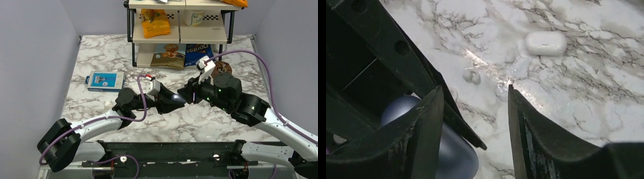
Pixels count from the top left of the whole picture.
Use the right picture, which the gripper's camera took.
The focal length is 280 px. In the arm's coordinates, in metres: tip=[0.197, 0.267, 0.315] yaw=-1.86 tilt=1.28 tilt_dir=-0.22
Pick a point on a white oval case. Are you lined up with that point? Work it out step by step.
White oval case: pixel (545, 43)
Where the gripper would land if lowered straight down: (527, 147)
Error right in the image ≈ 0.041 m
Error up in the image ≈ 0.153 m
Image right, in the arm's axes = (cos(yaw), sin(yaw)) = (cos(-1.86), sin(-1.86)) = (-0.285, -0.958)
Image up, in the arm's axes = (-sin(yaw), cos(yaw)) = (0.958, -0.285)
Move = error right × image right + error up × image up = 0.041 × (-0.285, -0.958) + 0.153 × (0.958, -0.285) = (0.135, -0.083) m
Target = tip + move = (0.197, 0.267) + (0.135, -0.083) = (0.332, 0.184) m
Distance to move = √(0.135² + (-0.083)²) = 0.158 m
Lined up (within 0.02 m)? 0.158 ≥ 0.02, so no
